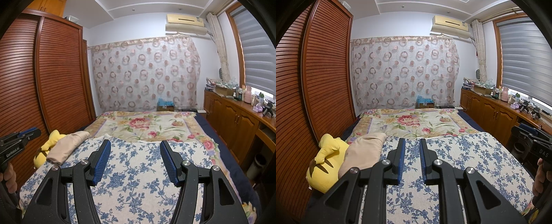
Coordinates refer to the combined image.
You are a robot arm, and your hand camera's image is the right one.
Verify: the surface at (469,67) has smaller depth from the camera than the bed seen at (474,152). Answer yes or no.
No.
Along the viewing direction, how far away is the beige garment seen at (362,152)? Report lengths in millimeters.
Looks like 333 millimeters.
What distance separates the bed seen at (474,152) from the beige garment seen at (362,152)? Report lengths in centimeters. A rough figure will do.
Roughly 44 centimeters.
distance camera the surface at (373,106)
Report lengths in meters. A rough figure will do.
I'd say 2.16 meters.
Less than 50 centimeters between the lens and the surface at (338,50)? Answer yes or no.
No.
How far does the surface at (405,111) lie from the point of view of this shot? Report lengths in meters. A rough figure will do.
About 1.51 meters from the camera.
